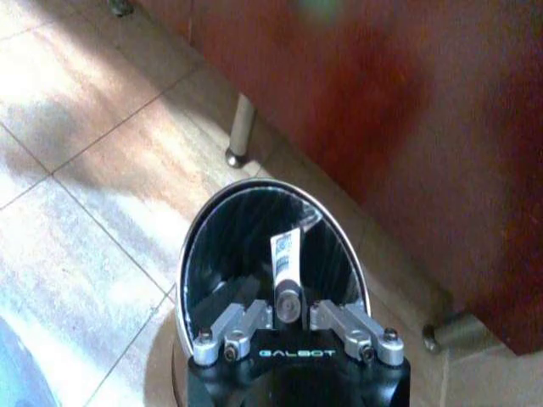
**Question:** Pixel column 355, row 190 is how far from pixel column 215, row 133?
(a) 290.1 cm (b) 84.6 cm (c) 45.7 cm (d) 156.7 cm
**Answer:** c

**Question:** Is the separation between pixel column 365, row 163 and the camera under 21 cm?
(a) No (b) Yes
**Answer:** a

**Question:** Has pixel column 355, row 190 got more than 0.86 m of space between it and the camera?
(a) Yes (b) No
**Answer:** b

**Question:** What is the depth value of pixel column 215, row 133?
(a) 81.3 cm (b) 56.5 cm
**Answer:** a

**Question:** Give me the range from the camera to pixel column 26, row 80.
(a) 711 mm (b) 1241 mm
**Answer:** a

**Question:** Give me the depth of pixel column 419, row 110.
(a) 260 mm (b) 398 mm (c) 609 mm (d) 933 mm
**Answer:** b

